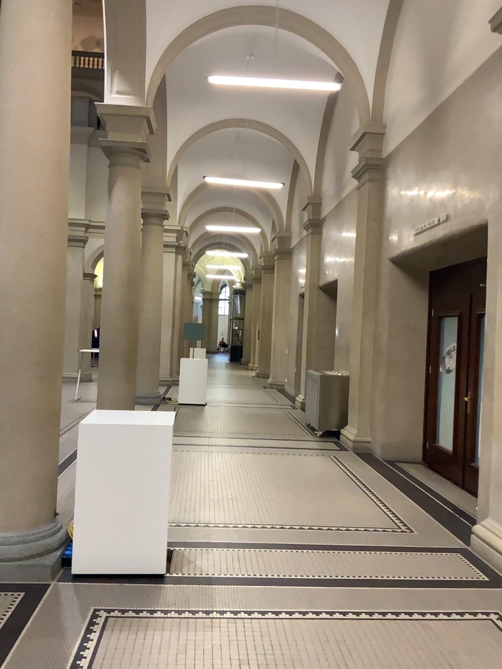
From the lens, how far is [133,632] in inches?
117

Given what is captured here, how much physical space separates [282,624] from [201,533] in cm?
139

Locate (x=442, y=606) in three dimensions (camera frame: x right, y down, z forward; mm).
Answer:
(1167, 1699, 3393)

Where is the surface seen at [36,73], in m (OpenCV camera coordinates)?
(-1.40, -1.66, 3.65)

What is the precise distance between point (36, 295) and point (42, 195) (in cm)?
66

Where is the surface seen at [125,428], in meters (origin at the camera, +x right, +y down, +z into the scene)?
(-0.82, 0.67, 3.68)

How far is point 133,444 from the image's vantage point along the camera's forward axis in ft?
12.0

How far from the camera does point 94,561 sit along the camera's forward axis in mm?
3582

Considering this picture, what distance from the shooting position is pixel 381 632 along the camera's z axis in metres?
3.08

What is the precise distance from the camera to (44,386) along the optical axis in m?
3.75

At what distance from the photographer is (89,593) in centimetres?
336

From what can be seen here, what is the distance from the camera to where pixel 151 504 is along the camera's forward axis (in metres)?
3.62

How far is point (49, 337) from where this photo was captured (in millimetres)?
3756

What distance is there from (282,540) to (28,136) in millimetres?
3430

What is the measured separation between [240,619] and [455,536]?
7.57ft

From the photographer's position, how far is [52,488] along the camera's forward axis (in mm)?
3836
